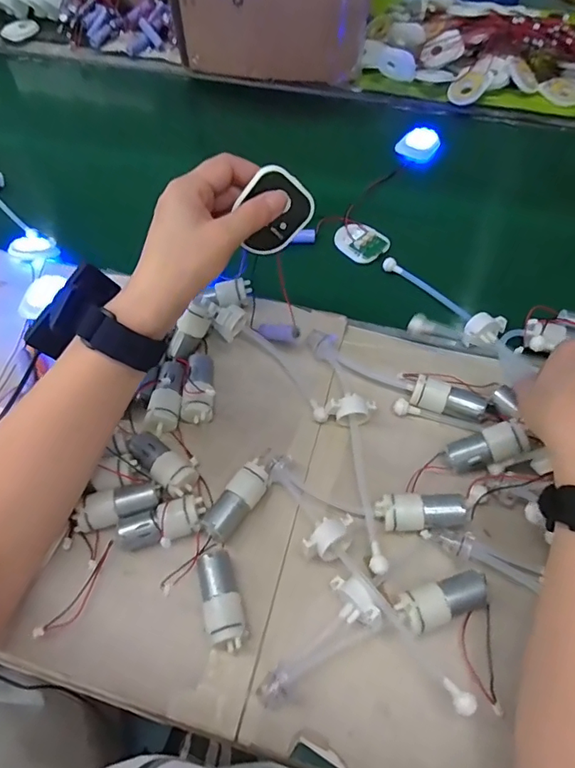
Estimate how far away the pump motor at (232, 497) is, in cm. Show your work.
Edges: (264, 466), (209, 536)
Actual span ≈ 6.9 cm
Span in pixels = √((264 − 209)² + (536 − 466)²) = 89 px
Focal length ≈ 490 px
Distance = focal length × actual span ÷ span in pixels = 490 × 6.9 ÷ 89 = 38.0 cm
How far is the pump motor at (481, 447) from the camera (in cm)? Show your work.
Edges: (446, 461), (526, 433)
Actual span ≈ 6.6 cm
Span in pixels = √((526 − 446)² + (461 − 433)²) = 85 px
Distance = focal length × actual span ÷ span in pixels = 490 × 6.6 ÷ 85 = 38.0 cm
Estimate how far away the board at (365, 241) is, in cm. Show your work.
Edges: (339, 227), (382, 255)
Actual span ≈ 5.6 cm
Span in pixels = √((382 − 339)² + (255 − 227)²) = 51 px
Distance = focal length × actual span ÷ span in pixels = 490 × 5.6 ÷ 51 = 53.8 cm
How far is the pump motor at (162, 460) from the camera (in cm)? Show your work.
Edges: (130, 437), (193, 488)
Actual span ≈ 6.5 cm
Span in pixels = √((193 − 130)² + (488 − 437)²) = 81 px
Distance = focal length × actual span ÷ span in pixels = 490 × 6.5 ÷ 81 = 39.3 cm
